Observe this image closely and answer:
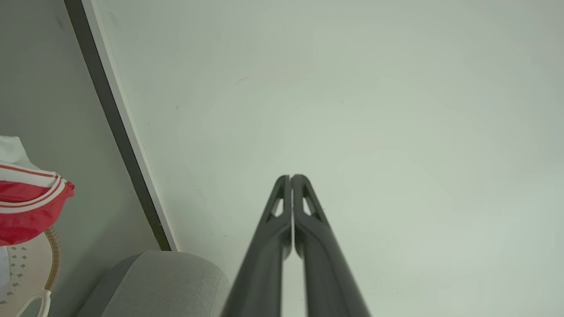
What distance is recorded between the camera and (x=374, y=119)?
64.9cm

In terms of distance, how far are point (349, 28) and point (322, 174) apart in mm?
387

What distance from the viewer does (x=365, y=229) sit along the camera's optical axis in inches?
33.96

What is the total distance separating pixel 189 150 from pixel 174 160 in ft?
0.21

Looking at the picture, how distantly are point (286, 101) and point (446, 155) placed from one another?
0.47 m

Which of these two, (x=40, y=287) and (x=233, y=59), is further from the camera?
(x=233, y=59)

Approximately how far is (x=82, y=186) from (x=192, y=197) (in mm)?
293

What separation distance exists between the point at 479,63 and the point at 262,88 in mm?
503

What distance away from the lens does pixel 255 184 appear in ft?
2.56

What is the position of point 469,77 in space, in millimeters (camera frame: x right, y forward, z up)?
(439, 580, 190)

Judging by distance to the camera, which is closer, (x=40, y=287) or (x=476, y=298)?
(x=40, y=287)

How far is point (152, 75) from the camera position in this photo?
617 millimetres

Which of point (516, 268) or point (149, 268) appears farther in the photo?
point (516, 268)

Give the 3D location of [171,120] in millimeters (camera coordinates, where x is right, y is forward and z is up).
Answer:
(-293, 681, 100)

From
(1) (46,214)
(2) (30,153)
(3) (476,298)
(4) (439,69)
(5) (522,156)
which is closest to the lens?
(1) (46,214)

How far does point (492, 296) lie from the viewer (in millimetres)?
1048

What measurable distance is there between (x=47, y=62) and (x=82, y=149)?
20.3cm

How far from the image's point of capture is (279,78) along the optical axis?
1.988ft

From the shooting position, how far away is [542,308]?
109.1 centimetres

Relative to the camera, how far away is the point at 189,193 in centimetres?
81.4

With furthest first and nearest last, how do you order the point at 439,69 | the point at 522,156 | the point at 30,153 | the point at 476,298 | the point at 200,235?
the point at 476,298
the point at 200,235
the point at 522,156
the point at 439,69
the point at 30,153

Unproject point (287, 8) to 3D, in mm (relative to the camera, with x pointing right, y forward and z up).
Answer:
(13, 527, 312)

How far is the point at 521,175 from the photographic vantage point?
711 mm
